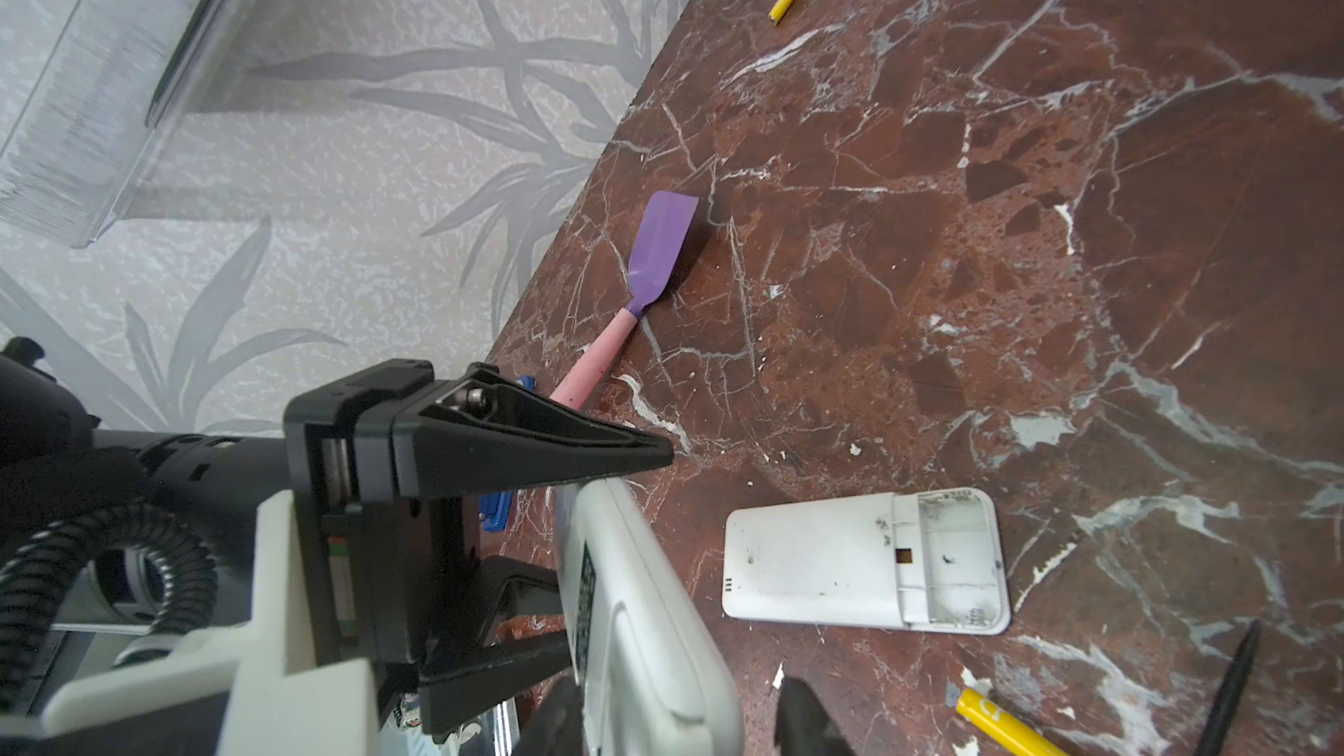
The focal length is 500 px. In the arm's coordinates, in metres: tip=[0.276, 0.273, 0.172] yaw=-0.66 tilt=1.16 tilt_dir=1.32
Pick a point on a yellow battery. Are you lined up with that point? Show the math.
Yellow battery: at (982, 711)
Going straight down, the gripper lands at: (667, 700)
Error right in the picture: about 0.019 m
Error up in the picture: about 0.000 m
Picture right, in the arm's axes = (cos(yaw), sin(yaw)) = (cos(-0.66), sin(-0.66)) = (0.790, -0.613)
Picture up, in the arm's axes = (-sin(yaw), cos(yaw)) = (0.613, 0.790)
Move = error right * picture right + error up * picture up = 0.019 * (0.790, -0.613) + 0.000 * (0.613, 0.790) = (0.015, -0.012) m
Goal = tip + move = (0.276, 0.273) + (0.015, -0.012) = (0.291, 0.261) m
Distance to move = sqrt(0.015^2 + (-0.012)^2) = 0.019 m
Lined up (within 0.02 m)? 0.019 < 0.02, so yes
